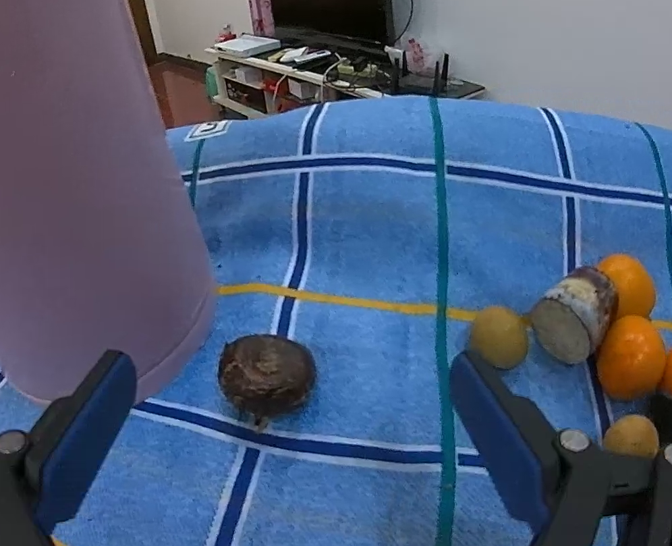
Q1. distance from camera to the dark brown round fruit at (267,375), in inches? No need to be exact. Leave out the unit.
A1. 6

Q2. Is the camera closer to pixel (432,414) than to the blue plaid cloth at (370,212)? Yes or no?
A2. Yes

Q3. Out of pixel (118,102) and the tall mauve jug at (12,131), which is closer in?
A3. tall mauve jug at (12,131)

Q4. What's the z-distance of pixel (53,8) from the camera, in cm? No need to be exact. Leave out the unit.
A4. 8

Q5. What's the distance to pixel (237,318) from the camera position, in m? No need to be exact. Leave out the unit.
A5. 0.20

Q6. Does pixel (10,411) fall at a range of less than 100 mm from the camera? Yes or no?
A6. No

